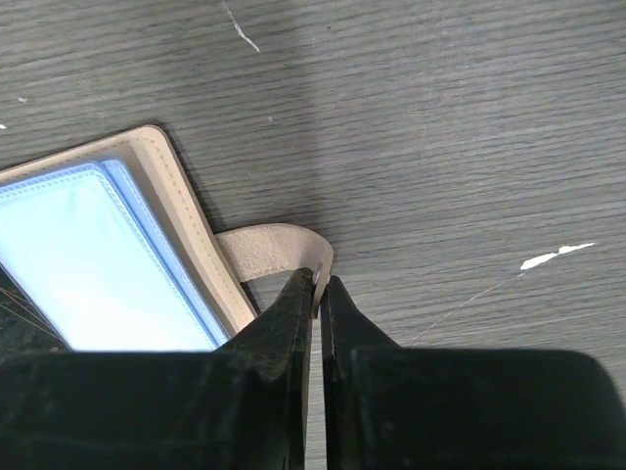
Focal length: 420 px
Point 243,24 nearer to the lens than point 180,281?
yes

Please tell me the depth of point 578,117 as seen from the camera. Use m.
0.125 metres

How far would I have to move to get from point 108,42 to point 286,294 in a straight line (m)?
0.083 metres

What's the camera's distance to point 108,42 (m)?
0.114 metres

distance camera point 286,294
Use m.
0.120 metres

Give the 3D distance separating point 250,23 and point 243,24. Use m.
0.002 metres

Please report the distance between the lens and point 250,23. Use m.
0.111 metres

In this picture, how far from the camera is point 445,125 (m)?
0.127 metres

